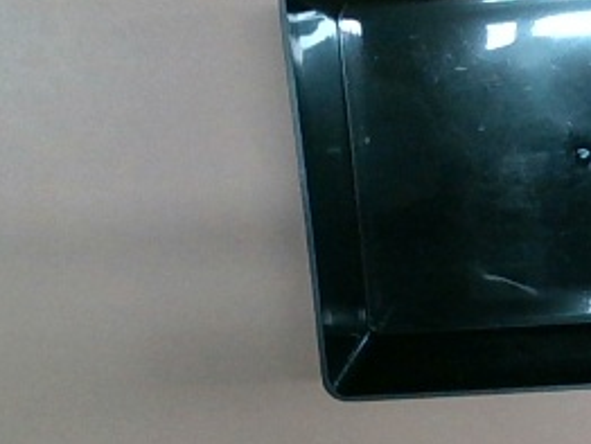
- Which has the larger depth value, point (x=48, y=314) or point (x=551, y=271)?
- Point (x=48, y=314) sits farther back.
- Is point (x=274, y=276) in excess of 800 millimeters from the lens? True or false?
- False.
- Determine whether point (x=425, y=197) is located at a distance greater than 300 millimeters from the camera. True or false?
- True.
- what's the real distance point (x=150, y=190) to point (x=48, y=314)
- About 120 millimeters, straight-line.
